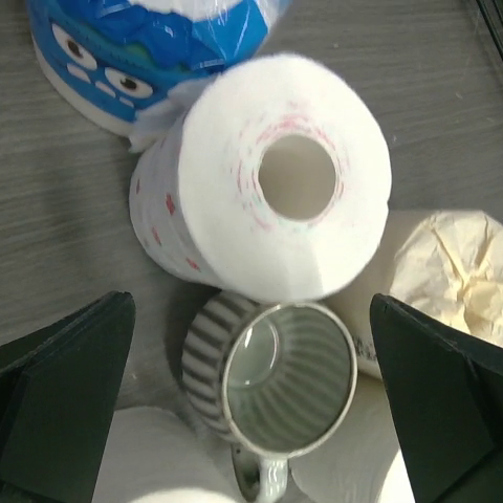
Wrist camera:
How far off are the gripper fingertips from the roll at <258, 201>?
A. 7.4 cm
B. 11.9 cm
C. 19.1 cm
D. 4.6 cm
D
